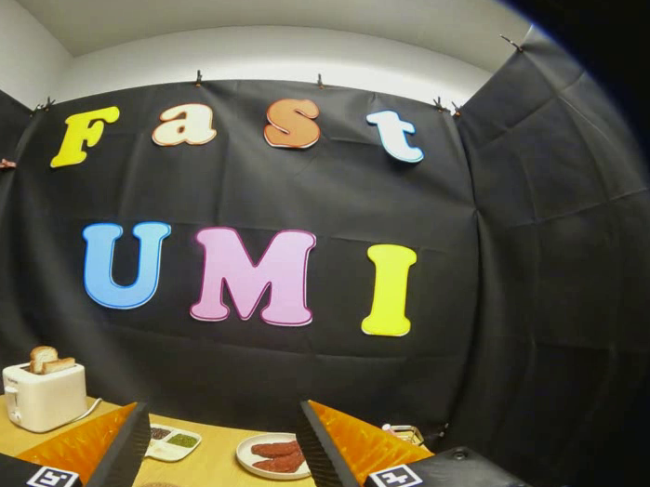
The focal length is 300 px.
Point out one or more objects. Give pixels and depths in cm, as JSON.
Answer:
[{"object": "small white dish", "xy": [172, 441], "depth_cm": 43.2}, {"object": "white toaster", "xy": [45, 393], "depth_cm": 34.3}]

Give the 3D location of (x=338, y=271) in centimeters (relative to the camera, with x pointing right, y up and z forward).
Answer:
(3.8, -8.9, 85.7)

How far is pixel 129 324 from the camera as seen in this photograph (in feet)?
2.357

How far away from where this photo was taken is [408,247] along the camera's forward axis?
917 millimetres

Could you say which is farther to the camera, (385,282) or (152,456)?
(385,282)

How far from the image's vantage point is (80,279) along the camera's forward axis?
72.9 cm

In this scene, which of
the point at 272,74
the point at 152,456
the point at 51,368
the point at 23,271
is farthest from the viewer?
the point at 272,74

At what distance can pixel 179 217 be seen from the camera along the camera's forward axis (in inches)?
32.78

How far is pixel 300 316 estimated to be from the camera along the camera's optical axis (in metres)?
0.803

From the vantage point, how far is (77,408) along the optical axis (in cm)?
43.4

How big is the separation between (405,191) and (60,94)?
1.777 metres

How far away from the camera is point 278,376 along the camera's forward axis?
74.9cm

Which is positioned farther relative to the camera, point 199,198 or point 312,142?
point 312,142

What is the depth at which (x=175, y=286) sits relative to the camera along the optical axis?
2.534 ft

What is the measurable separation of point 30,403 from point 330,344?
2.520 feet

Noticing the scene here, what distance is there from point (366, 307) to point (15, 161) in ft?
5.325

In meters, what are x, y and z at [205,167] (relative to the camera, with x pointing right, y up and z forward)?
(-0.360, 0.288, 0.895)

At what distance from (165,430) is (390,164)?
1.096 m
